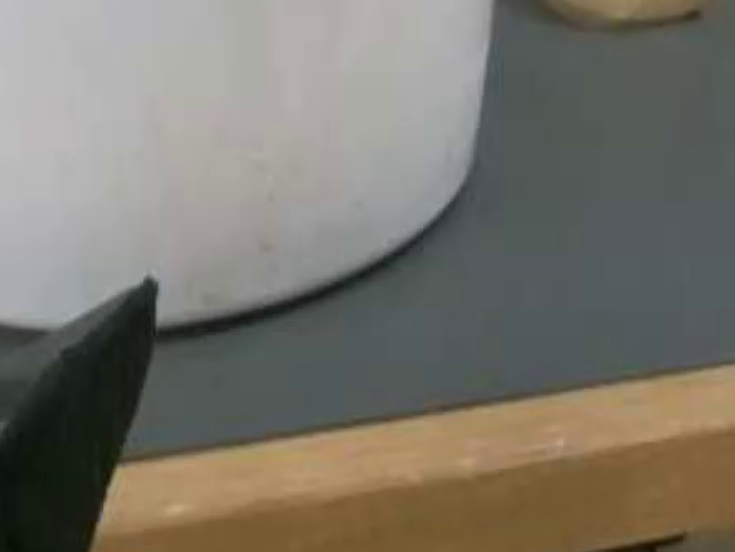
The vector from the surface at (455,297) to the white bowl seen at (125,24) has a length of 95mm.
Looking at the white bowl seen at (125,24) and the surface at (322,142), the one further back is the surface at (322,142).
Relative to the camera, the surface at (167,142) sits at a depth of 174mm.
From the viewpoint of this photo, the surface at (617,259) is 224mm away.
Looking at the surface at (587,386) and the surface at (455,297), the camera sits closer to the surface at (587,386).
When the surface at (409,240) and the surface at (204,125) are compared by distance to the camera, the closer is the surface at (204,125).
